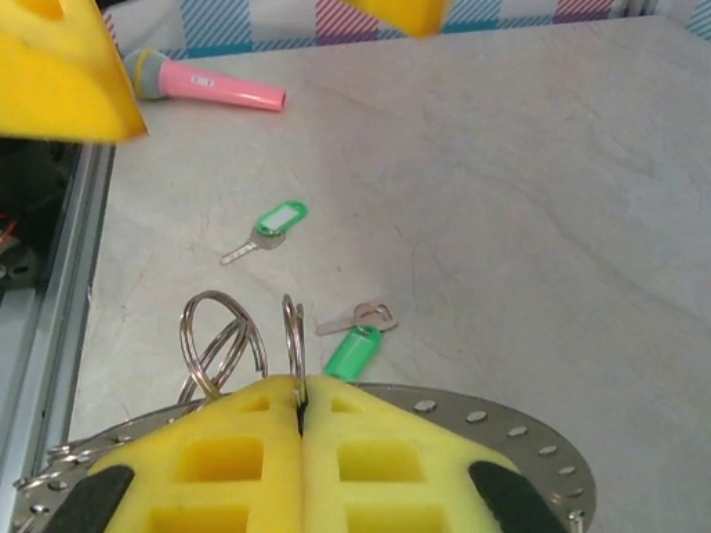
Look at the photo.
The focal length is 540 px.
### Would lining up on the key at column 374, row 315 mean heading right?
Yes

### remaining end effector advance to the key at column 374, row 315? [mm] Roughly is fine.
219 mm

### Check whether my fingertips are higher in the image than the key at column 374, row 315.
No

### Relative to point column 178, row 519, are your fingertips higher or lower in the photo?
Higher

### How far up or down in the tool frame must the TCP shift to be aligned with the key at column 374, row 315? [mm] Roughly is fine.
Down 151 mm

